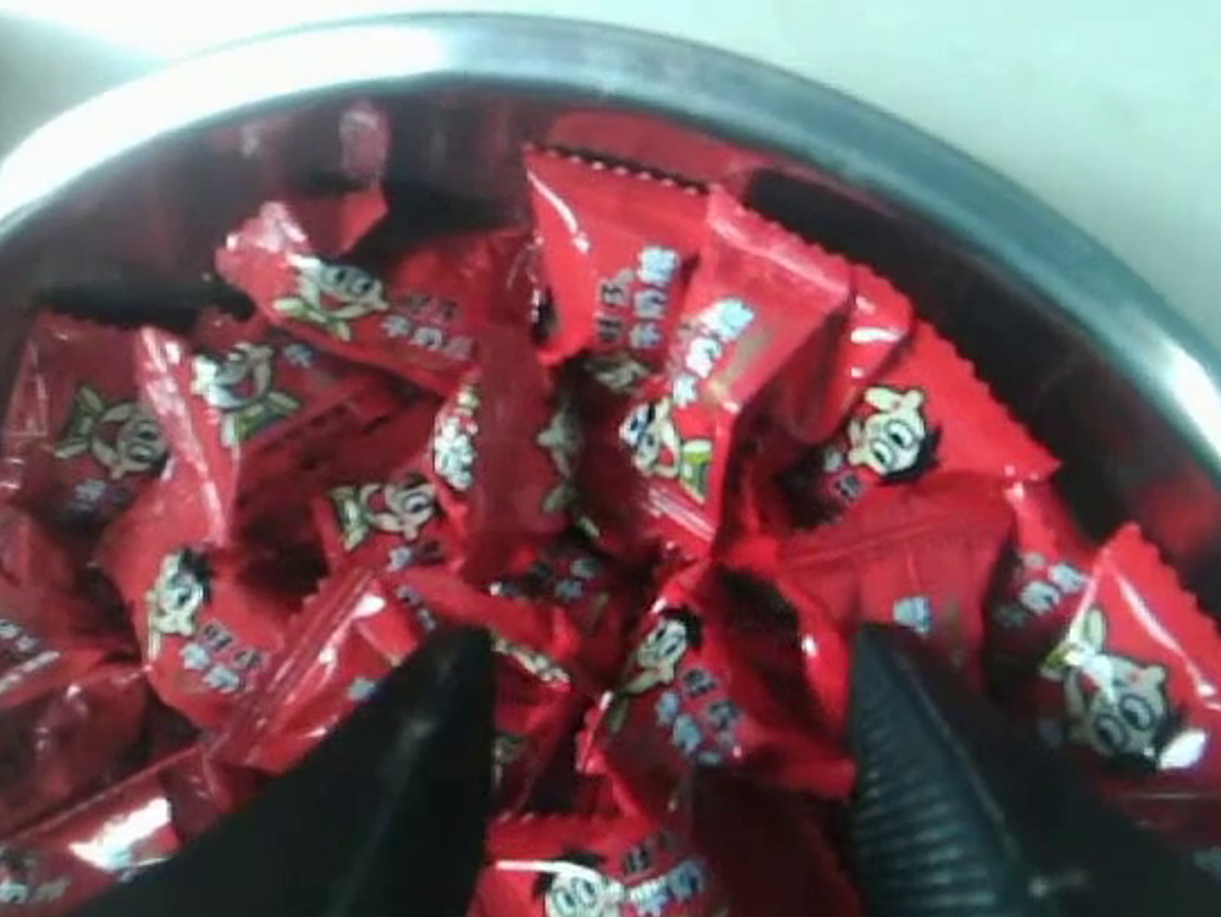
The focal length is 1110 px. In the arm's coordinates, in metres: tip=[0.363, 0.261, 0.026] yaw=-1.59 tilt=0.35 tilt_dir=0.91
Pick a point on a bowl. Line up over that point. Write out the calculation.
Bowl: pixel (102, 217)
Going straight down, the gripper lands at: (694, 668)
Error right in the picture ≈ -0.079 m
Error up in the picture ≈ 0.050 m
Picture right, in the arm's axes = (cos(yaw), sin(yaw)) = (cos(-1.59), sin(-1.59)) = (-0.019, -1.000)
Picture up, in the arm's axes = (-sin(yaw), cos(yaw)) = (1.000, -0.019)
Move = error right · picture right + error up · picture up = -0.079 · (-0.019, -1.000) + 0.050 · (1.000, -0.019) = (0.052, 0.078) m
Target = tip + move = (0.363, 0.261) + (0.052, 0.078) = (0.415, 0.339) m
Distance to move = √(0.052² + 0.078²) = 0.094 m
Lined up before the move (within 0.02 m)? 0.094 ≥ 0.02, so no
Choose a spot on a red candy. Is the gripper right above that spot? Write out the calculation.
Red candy: pixel (1147, 695)
Going straight down, the gripper lands at: (694, 668)
Error right in the picture ≈ 0.049 m
Error up in the picture ≈ 0.003 m
Picture right, in the arm's axes = (cos(yaw), sin(yaw)) = (cos(-1.59), sin(-1.59)) = (-0.019, -1.000)
Picture up, in the arm's axes = (-sin(yaw), cos(yaw)) = (1.000, -0.019)
Move = error right · picture right + error up · picture up = 0.049 · (-0.019, -1.000) + 0.003 · (1.000, -0.019) = (0.002, -0.049) m
Target = tip + move = (0.363, 0.261) + (0.002, -0.049) = (0.365, 0.212) m
Distance to move = √(0.002² + (-0.049)²) = 0.049 m
Lined up (within 0.02 m)? 0.049 ≥ 0.02, so no
